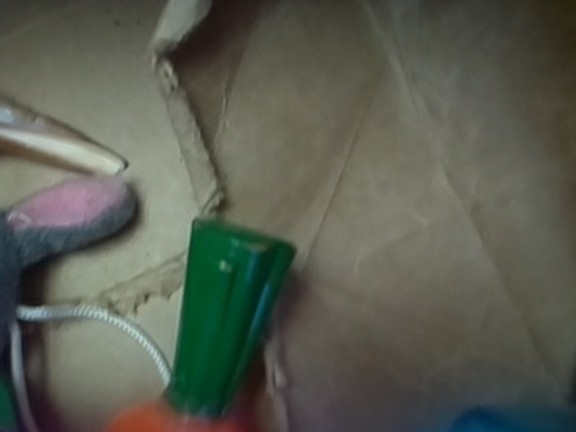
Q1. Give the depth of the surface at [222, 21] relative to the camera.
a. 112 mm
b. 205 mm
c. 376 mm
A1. a.

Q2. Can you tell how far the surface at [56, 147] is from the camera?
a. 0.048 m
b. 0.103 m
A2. b.

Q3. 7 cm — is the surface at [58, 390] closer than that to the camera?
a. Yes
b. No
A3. b.

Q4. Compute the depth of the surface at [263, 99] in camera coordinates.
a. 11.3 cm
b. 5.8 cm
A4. a.

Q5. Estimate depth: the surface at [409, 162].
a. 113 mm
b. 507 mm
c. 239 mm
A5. a.

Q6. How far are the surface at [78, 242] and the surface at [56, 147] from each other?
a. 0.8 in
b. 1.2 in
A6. a.

